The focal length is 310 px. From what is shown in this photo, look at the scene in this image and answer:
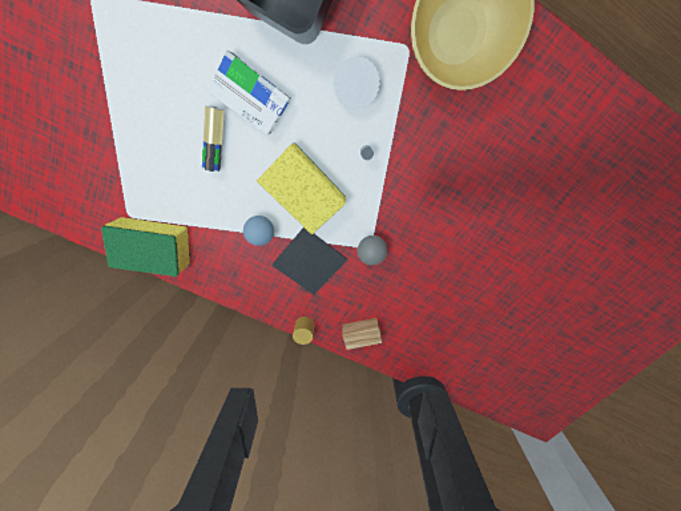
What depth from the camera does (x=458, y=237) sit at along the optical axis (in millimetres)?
424

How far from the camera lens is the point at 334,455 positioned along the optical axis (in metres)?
0.68

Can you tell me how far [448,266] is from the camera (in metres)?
0.44

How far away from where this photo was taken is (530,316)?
479 mm

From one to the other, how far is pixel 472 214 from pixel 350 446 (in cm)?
60.5

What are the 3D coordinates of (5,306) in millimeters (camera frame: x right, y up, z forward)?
(-643, -98, 593)

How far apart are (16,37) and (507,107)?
541 mm

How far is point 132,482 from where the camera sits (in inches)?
18.78

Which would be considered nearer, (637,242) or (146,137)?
(146,137)

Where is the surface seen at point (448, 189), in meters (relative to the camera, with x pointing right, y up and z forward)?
(0.139, 0.084, 0.395)

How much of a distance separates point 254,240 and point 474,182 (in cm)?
28.6

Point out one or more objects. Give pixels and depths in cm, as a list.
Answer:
- sponge [302, 188]: 36.5 cm
- box [248, 93]: 33.2 cm
- battery [212, 139]: 35.2 cm
- ball [371, 250]: 39.1 cm
- bowl [468, 39]: 32.2 cm
- tile [309, 261]: 43.8 cm

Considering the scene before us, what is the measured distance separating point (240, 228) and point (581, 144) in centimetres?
44.0

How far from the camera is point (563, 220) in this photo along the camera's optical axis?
41.1 cm

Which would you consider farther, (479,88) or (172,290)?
(172,290)

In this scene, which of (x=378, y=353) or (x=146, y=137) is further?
(x=378, y=353)

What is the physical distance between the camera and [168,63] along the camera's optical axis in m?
0.34

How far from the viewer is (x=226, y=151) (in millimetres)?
377
